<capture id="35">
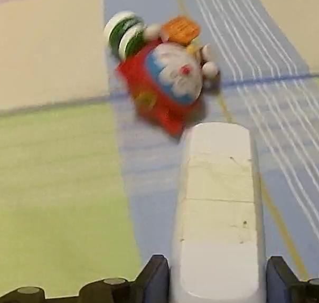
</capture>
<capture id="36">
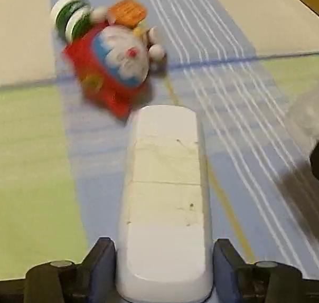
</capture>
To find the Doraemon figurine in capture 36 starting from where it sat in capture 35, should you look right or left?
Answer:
Left.
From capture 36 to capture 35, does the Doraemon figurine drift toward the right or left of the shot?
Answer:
Right.
